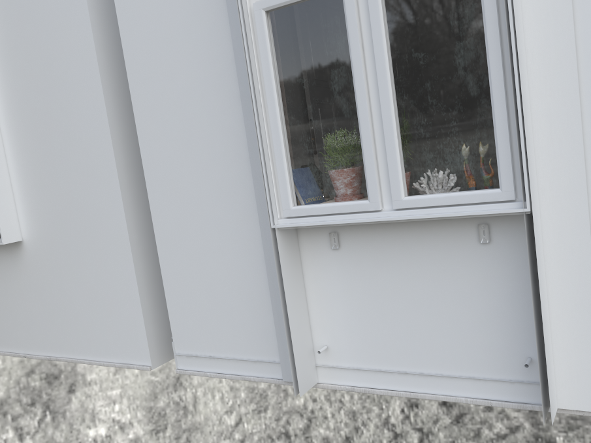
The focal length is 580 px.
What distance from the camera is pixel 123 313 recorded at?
3.44 meters

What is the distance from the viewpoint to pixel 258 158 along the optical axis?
2.71 metres

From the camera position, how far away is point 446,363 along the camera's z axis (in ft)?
7.97

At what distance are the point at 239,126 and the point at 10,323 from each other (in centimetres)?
244

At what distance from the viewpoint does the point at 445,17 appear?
2.08 m

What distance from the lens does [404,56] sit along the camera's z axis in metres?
2.18

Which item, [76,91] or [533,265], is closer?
[533,265]

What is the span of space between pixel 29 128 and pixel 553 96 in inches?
118

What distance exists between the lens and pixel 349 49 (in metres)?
2.28

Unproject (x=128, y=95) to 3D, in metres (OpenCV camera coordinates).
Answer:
(-0.96, -0.73, 3.36)

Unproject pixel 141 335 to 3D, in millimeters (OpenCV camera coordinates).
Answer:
(-897, 666, 3388)

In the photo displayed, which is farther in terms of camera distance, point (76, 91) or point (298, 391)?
point (76, 91)

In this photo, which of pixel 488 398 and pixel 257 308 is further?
pixel 257 308

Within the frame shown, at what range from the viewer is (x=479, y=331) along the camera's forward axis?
233 cm

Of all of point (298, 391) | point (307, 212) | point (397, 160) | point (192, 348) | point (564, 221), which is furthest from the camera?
point (192, 348)

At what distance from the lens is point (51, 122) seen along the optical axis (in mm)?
3474

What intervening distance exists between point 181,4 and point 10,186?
5.91 ft

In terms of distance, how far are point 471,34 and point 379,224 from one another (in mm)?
848

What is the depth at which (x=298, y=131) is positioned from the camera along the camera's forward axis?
248 cm

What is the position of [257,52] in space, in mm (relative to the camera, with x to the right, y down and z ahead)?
(-164, -733, 2517)

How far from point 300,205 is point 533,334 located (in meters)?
1.08

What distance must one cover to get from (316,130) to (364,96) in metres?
0.27

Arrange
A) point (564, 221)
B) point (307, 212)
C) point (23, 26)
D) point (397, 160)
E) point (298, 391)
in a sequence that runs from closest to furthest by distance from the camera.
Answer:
point (564, 221) → point (397, 160) → point (307, 212) → point (298, 391) → point (23, 26)
